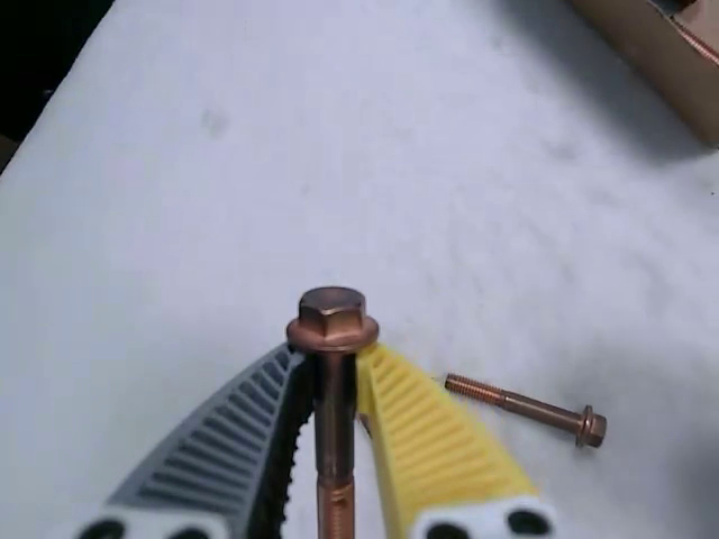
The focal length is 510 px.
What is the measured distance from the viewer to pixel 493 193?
213mm

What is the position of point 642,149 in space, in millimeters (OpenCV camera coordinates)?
(115, -45, 203)

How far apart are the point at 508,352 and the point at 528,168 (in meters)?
0.078

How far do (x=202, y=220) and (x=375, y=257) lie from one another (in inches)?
3.17

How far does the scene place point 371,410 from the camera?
10.8 centimetres

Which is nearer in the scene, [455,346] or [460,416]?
[460,416]

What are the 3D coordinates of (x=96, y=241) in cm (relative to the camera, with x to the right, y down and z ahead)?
(-12.0, -1.0, 23.9)

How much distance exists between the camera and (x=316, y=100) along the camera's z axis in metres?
0.220

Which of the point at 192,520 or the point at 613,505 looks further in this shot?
the point at 613,505

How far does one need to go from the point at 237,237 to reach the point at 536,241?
0.426 ft

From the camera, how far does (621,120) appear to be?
8.02 inches

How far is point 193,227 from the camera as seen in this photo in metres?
0.232

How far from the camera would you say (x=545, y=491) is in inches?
8.72

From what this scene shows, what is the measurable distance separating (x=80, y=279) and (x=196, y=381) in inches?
2.89

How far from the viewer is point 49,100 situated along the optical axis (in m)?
0.236

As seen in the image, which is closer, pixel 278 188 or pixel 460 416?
pixel 460 416

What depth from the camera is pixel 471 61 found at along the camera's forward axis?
210 mm

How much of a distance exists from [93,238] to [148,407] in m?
0.084

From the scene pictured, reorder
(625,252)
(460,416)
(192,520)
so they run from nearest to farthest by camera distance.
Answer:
(192,520), (460,416), (625,252)

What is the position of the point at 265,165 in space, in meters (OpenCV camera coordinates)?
(-0.038, -0.044, 0.225)

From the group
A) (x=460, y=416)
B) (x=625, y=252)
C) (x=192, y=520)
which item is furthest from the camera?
(x=625, y=252)

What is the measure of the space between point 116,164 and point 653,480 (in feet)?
0.891

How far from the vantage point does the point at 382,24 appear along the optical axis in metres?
0.214
